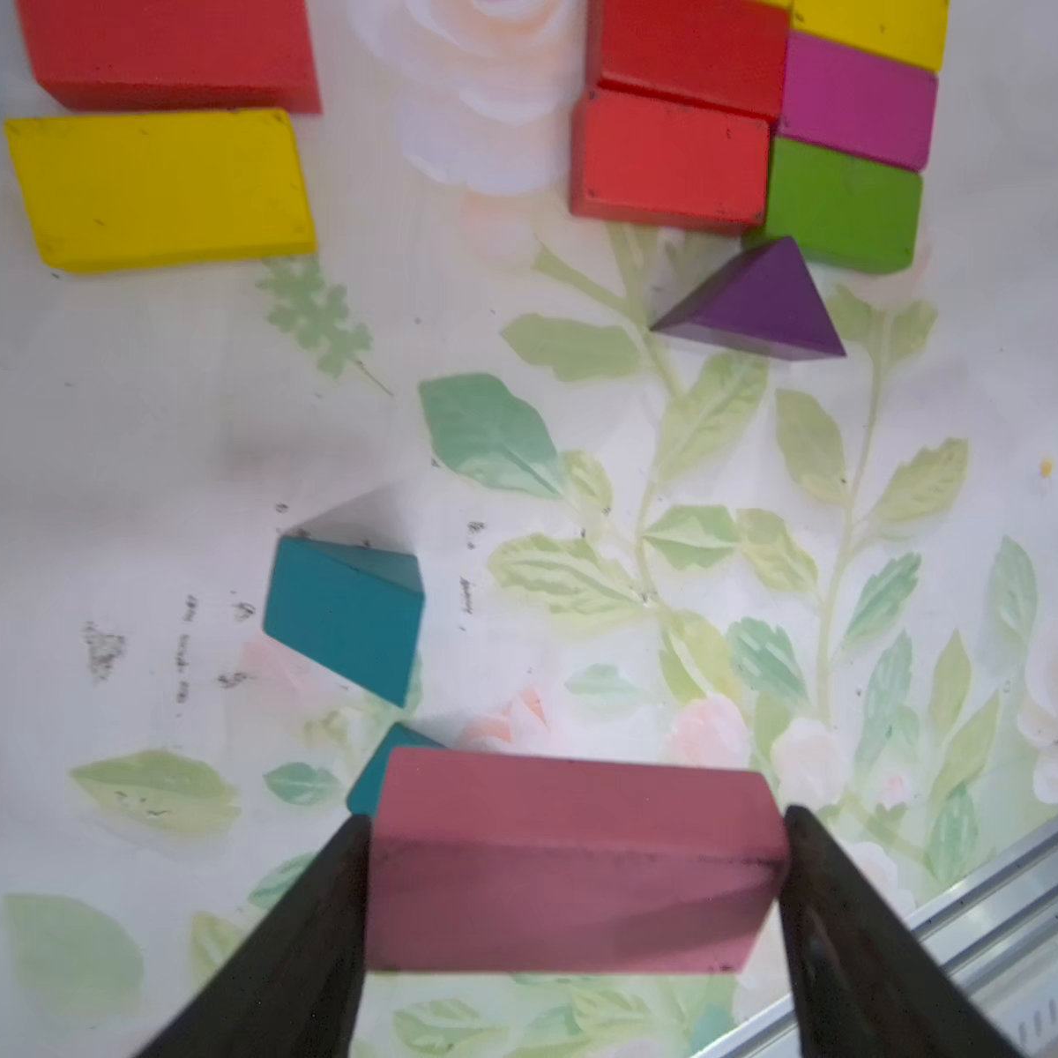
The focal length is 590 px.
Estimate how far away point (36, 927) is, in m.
0.170
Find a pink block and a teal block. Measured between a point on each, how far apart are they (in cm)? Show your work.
Pink block: pixel (544, 865), depth ≈ 8.0 cm
Teal block: pixel (345, 604), depth ≈ 16.2 cm
Gap in the image plane ≈ 6.3 cm
Depth gap = 16.2 - 8.0 = 8.2 cm
Total distance = √(gap in the image plane² + depth gap²) = √(6.3² + 8.2²) = 10.3 cm
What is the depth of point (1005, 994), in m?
0.305
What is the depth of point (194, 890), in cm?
18.2
